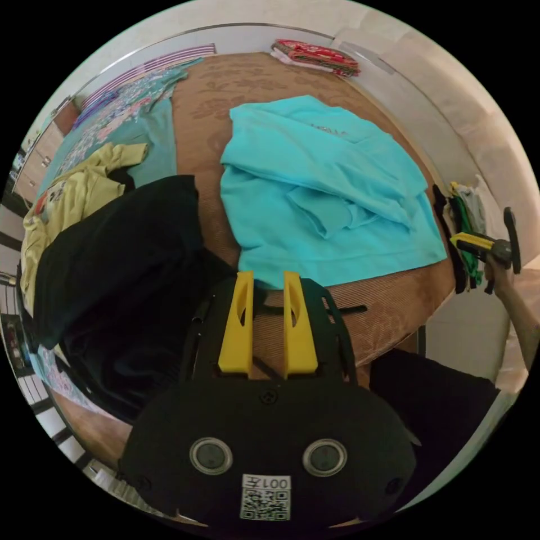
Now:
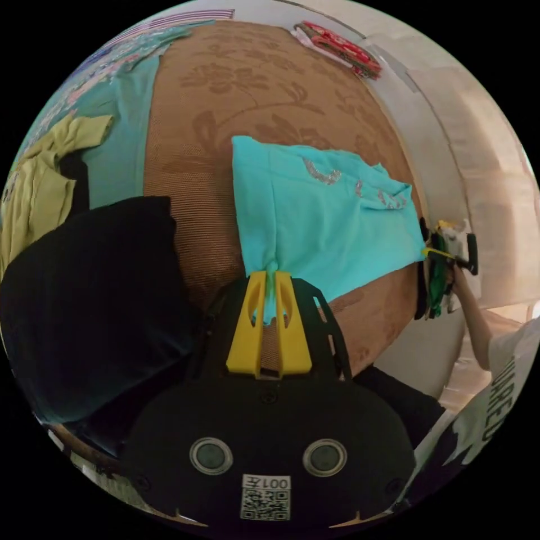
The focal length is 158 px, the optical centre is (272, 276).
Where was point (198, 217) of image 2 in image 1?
[216, 193]
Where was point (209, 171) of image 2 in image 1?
[222, 166]
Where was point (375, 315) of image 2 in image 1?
[401, 275]
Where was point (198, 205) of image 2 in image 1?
[216, 186]
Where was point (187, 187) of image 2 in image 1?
[208, 177]
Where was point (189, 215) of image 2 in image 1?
[209, 193]
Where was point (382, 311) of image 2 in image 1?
[410, 273]
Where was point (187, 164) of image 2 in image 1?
[206, 164]
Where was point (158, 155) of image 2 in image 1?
[186, 162]
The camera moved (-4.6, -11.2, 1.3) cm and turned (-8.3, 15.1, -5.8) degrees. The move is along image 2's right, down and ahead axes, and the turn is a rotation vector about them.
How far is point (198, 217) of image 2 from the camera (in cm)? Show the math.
Match in image 1: (216, 193)
Lens distortion: too large to triangulate
Depth: about 17.3 cm
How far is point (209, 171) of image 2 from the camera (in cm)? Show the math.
Match in image 1: (222, 166)
Lens distortion: too large to triangulate
Depth: about 17.6 cm
